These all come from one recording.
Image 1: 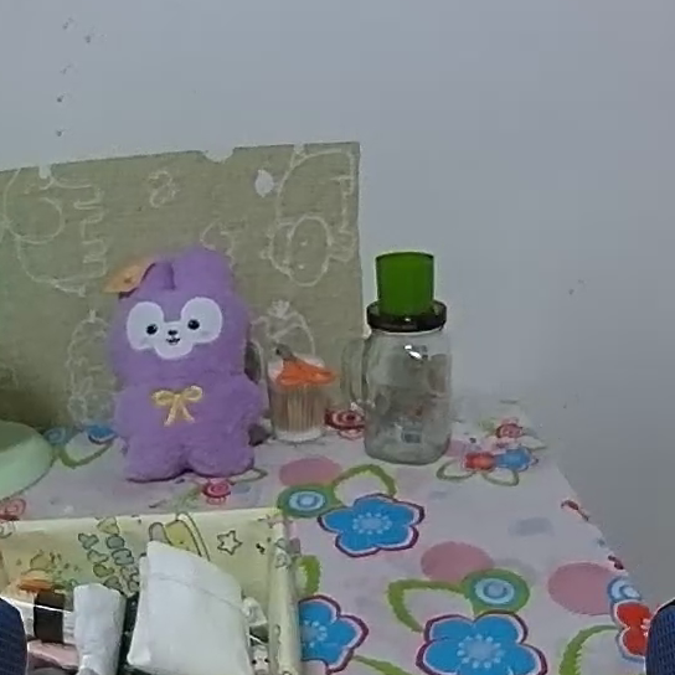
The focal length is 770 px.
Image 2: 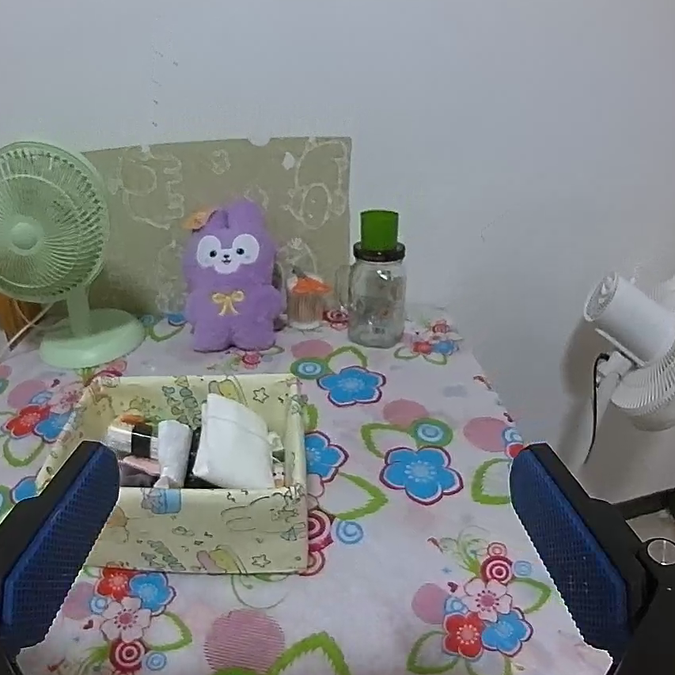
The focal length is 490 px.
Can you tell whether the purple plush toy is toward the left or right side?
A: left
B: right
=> A
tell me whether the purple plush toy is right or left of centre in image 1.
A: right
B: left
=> B
